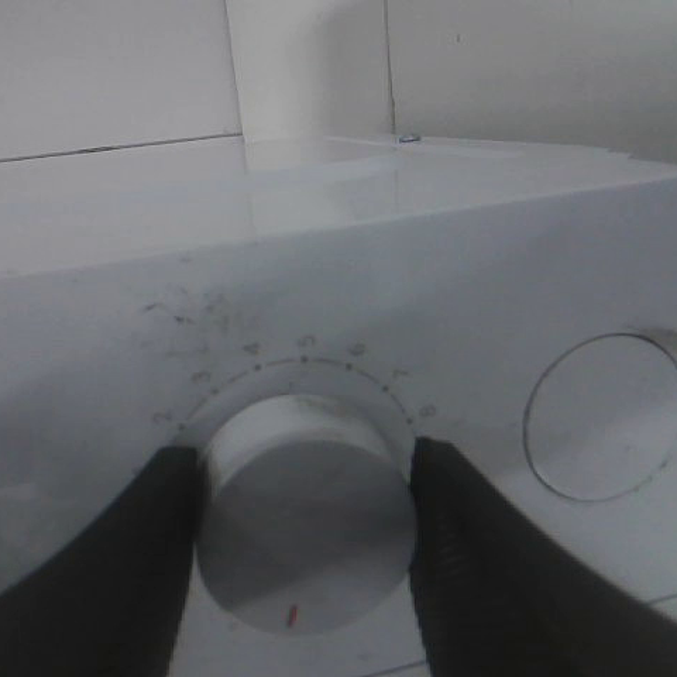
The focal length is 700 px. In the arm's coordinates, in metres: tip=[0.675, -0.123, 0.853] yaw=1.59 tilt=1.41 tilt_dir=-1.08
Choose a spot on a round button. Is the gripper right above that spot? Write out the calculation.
Round button: pixel (604, 415)
Going straight down, the gripper lands at: (301, 495)
Offset right in the picture ≈ -0.009 m, after correcting for the viewing angle (in raw pixels, the point is right of the landing spot)
Offset up in the picture ≈ -0.005 m, after correcting for the viewing angle (in raw pixels, the point is above the landing spot)
Picture right, in the arm's axes = (cos(yaw), sin(yaw)) = (cos(1.59), sin(1.59)) = (-0.019, 1.000)
Picture up, in the arm's axes = (-sin(yaw), cos(yaw)) = (-1.000, -0.019)
Move = offset right × picture right + offset up × picture up = -0.009 × (-0.019, 1.000) + (-0.005) × (-1.000, -0.019) = (0.005, -0.009) m
Target = tip + move = (0.675, -0.123) + (0.005, -0.009) = (0.680, -0.132) m
Length of the move = √(0.005² + (-0.009)²) = 0.010 m
Lined up (within 0.02 m)? 0.010 < 0.02, so yes
